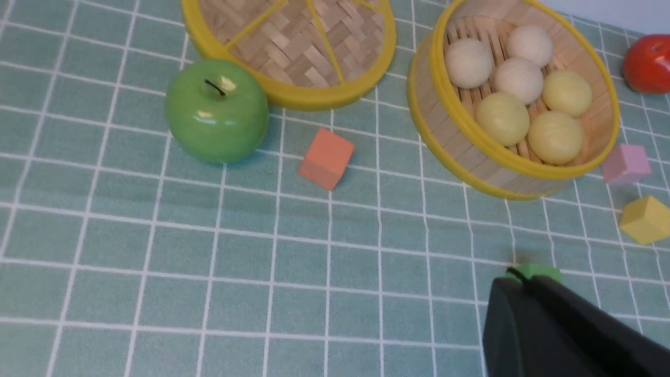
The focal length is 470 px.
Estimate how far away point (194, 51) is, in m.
0.452
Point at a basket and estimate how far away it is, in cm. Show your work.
Location: (505, 172)
Opposite edges: (436, 24), (585, 173)
Apparent span = √((585 - 436)² + (173 - 24)²) = 211 px
True span ≈ 20.8 cm
Depth = focal length · true span / apparent span = 470 · 20.8 / 211 = 46.3 cm
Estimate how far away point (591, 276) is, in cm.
51.8
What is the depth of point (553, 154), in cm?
48.2
